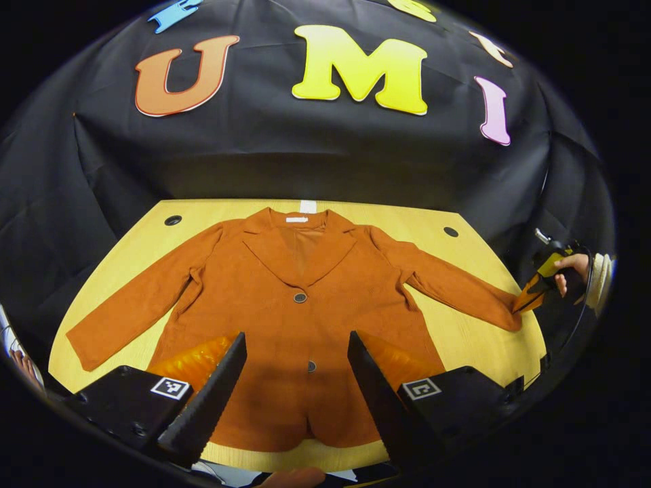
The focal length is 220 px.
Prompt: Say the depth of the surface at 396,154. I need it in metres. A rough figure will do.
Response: I'd say 0.53 metres.

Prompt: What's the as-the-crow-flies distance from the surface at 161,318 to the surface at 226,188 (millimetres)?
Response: Roughly 466 millimetres in a straight line.

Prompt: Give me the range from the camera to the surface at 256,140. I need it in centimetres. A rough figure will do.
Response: It's about 47 centimetres away.

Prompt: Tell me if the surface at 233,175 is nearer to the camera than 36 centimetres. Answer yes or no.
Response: no

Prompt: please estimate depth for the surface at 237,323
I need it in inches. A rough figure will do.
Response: I'd say 11 inches.

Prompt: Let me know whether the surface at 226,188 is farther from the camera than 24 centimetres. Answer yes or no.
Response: yes

